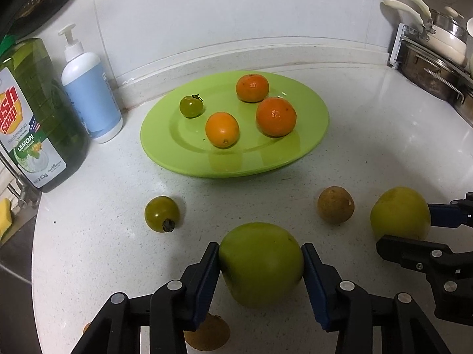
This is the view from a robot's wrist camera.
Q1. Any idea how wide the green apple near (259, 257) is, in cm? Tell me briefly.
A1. The true width of the green apple near (259, 257) is 4.2cm.

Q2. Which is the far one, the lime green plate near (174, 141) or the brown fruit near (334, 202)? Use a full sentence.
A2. In terms of distance to the camera, between the lime green plate near (174, 141) and the brown fruit near (334, 202) the larger belongs to the lime green plate.

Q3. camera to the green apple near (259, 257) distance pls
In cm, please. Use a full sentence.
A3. The distance from the camera to the green apple near (259, 257) is 9.2cm.

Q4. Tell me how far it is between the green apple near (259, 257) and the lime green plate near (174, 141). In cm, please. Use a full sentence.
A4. The distance separating the green apple near (259, 257) and the lime green plate near (174, 141) is roughly 16.0cm.

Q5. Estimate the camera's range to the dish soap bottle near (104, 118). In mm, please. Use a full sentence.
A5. The z-distance from the camera to the dish soap bottle near (104, 118) is 195mm.

